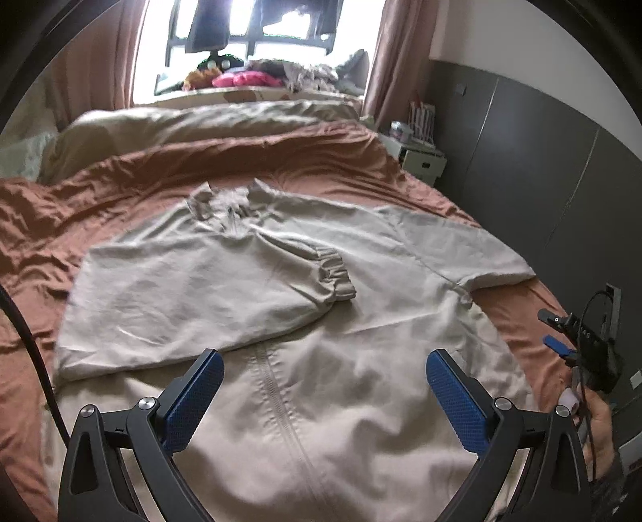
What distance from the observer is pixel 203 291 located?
310 millimetres

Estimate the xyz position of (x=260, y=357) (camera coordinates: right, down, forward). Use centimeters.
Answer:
(-6.9, 8.9, 26.0)

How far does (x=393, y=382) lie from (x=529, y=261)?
137.2 centimetres

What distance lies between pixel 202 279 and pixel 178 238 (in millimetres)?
114

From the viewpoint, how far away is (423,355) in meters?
0.278

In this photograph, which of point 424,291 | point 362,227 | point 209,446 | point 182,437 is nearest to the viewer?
point 182,437

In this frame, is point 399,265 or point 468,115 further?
point 468,115

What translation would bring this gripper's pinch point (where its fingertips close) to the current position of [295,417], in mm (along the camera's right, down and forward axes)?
(-26, 101, 84)

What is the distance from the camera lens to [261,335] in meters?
0.274

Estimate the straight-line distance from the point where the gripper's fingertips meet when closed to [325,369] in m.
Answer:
0.140

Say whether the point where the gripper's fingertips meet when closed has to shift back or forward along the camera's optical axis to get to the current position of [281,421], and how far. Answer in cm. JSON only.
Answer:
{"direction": "forward", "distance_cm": 7.9}

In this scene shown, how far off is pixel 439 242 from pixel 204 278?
0.462 metres

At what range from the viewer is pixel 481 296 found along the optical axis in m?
0.388

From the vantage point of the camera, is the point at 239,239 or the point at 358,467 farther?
the point at 239,239

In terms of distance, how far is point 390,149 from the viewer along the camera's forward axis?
4.185 ft

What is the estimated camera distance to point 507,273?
42.7 cm

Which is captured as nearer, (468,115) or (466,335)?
(466,335)

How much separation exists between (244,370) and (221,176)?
1.746 ft

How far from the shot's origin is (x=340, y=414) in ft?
0.722

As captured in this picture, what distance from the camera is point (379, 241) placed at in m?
0.453

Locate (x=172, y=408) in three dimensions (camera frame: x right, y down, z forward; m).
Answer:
(-0.052, 0.045, 0.065)

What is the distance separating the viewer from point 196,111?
73.6 cm

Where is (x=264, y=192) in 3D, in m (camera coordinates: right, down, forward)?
(-0.123, -0.184, 0.492)

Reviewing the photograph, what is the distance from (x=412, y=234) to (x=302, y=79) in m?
1.410

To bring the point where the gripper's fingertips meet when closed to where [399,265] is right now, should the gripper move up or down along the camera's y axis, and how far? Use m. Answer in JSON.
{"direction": "up", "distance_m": 0.057}

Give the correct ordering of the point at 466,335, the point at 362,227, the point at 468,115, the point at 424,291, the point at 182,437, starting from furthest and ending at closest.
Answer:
the point at 468,115, the point at 362,227, the point at 424,291, the point at 466,335, the point at 182,437

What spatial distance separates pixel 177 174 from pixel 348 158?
498mm
